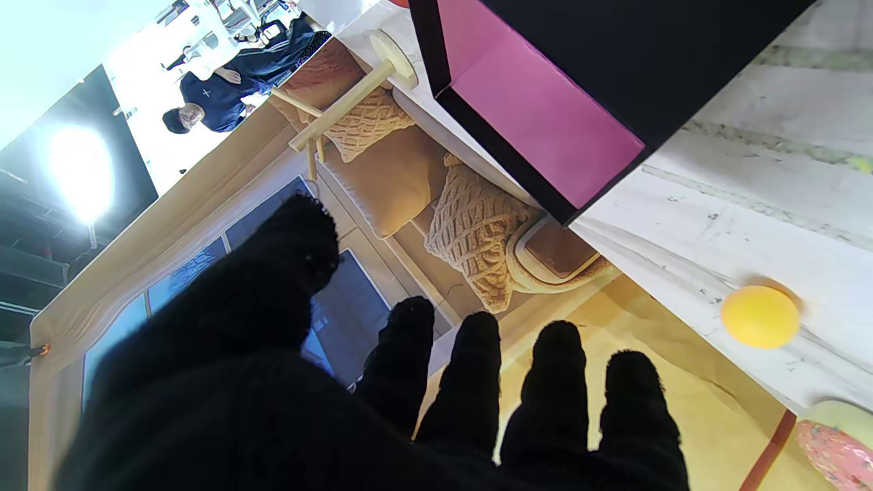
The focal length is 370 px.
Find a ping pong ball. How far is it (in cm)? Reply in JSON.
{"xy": [759, 317], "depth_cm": 23.4}
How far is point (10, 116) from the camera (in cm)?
92.5
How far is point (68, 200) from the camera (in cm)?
297.4
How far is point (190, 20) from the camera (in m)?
2.773
